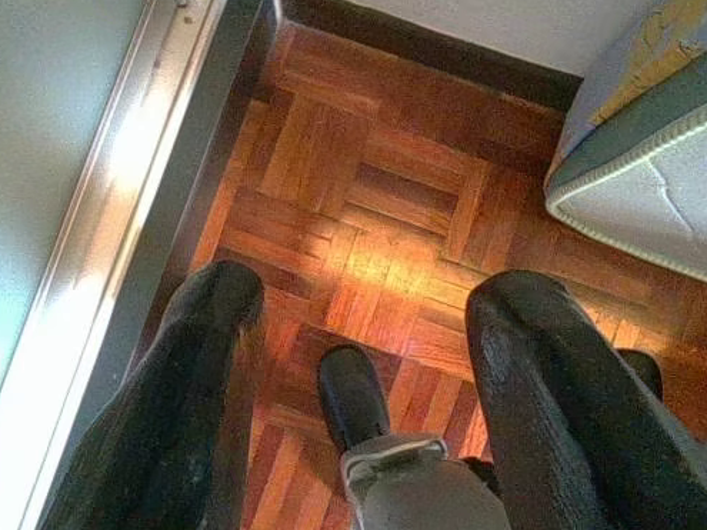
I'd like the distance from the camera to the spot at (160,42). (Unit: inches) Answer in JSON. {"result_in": 22.6}
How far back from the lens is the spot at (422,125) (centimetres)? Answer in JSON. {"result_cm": 69.8}
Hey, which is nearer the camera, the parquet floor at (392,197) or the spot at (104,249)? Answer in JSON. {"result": "spot at (104,249)"}
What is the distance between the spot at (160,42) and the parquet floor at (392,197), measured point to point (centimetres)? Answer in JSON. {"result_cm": 30.3}
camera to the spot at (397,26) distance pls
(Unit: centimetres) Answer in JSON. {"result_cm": 65.8}
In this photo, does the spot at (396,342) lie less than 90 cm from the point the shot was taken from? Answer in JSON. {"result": true}
